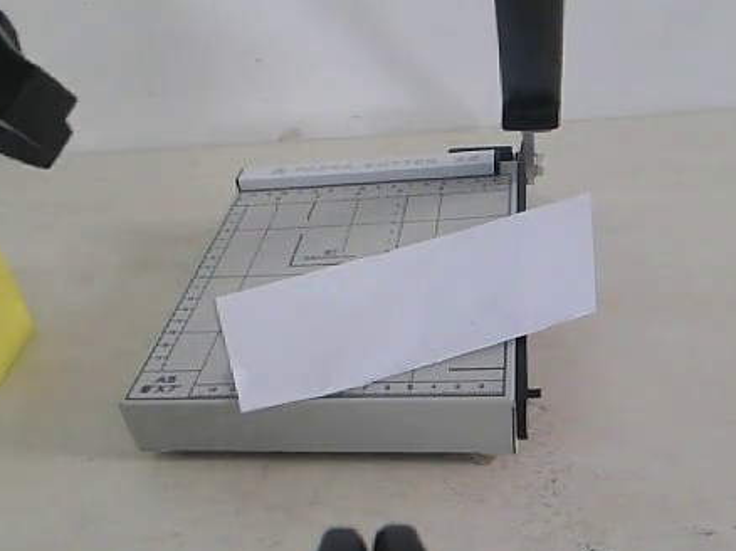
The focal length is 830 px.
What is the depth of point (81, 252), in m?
0.58
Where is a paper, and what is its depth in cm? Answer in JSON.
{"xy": [336, 328], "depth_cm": 39.4}
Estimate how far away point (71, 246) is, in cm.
58.9
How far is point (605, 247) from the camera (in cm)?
48.6
